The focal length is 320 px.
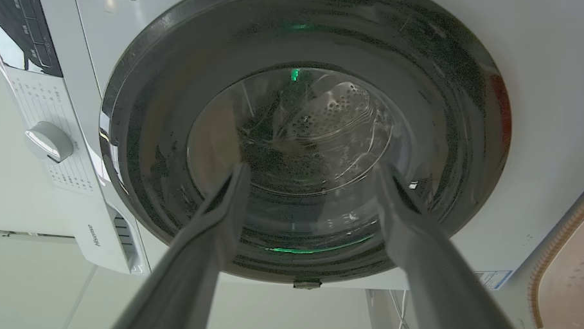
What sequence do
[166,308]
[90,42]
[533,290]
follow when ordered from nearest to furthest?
[166,308] < [90,42] < [533,290]

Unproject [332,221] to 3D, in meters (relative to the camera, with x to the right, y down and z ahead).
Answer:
(0.068, 0.095, 0.537)

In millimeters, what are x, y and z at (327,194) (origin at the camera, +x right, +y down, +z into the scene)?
(58, 49, 530)

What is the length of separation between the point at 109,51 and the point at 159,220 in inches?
9.04

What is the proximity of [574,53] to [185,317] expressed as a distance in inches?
19.03

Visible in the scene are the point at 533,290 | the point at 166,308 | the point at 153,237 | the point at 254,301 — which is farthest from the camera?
the point at 254,301

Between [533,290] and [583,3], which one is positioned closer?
[583,3]

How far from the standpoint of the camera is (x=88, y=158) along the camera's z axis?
0.457 m

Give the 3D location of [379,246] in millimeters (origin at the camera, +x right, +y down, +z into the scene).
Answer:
(138, 130, 500)

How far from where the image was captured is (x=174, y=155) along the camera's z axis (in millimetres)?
394

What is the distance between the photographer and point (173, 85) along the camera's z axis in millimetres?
320

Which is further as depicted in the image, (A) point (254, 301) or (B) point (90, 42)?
(A) point (254, 301)

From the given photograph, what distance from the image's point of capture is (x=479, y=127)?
13.65 inches

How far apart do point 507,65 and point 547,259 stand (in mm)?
270

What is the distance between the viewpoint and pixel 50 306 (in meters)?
1.154

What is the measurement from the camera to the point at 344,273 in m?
0.536

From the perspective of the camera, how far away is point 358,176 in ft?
1.659

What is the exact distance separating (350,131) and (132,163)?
289 millimetres

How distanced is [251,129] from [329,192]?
177 mm

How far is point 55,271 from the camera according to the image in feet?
4.052

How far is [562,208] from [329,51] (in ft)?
1.695

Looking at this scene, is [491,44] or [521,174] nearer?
[491,44]

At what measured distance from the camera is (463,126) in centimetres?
35.1
